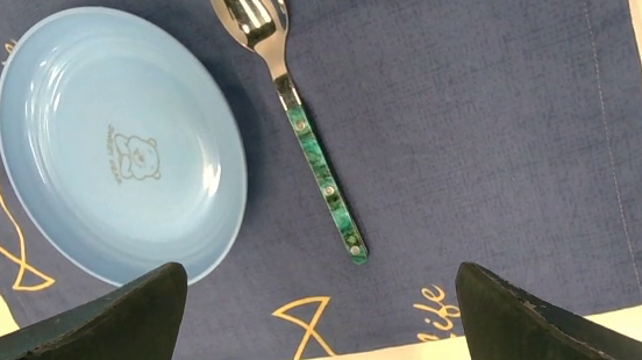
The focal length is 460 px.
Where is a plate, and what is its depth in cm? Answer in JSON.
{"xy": [122, 145], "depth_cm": 33.2}
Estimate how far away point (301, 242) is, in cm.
32.6
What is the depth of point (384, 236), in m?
0.308
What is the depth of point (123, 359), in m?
0.103
